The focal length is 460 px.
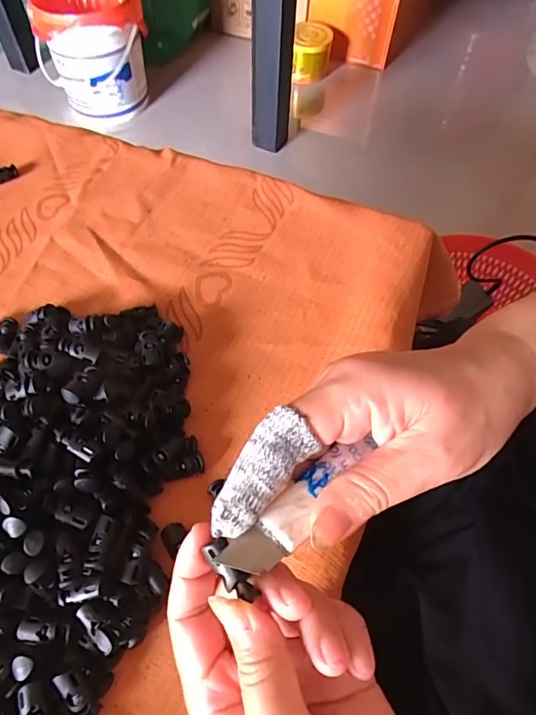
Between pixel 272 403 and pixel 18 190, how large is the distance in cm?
32.2

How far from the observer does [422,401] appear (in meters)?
0.18

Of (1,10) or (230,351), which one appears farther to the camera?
(1,10)

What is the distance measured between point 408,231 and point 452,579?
0.27 metres

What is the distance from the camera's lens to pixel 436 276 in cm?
43.1

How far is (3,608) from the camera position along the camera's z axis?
0.711 ft

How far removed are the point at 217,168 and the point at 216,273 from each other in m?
0.12

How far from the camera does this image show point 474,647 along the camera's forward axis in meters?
0.27

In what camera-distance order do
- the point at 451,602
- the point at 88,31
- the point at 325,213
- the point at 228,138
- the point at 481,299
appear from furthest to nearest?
the point at 228,138
the point at 88,31
the point at 481,299
the point at 325,213
the point at 451,602

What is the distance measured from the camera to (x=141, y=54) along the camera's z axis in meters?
1.29

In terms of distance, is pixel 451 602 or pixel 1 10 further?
pixel 1 10

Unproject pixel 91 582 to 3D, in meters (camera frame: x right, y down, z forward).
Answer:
(-0.092, 0.117, 0.224)

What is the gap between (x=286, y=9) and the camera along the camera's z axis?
107.1 cm

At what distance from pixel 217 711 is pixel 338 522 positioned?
82mm

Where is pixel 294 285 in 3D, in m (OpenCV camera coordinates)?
(0.019, -0.054, 0.373)

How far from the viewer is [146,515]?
0.865 feet

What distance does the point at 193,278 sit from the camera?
374 millimetres

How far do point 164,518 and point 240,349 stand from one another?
131 mm

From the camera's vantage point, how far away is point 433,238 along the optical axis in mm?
408

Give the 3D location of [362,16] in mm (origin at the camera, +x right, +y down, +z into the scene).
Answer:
(264, -960, 1454)

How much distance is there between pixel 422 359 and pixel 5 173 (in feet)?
1.41

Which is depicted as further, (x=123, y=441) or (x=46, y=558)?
(x=123, y=441)

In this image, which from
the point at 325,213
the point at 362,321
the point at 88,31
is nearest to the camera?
the point at 362,321
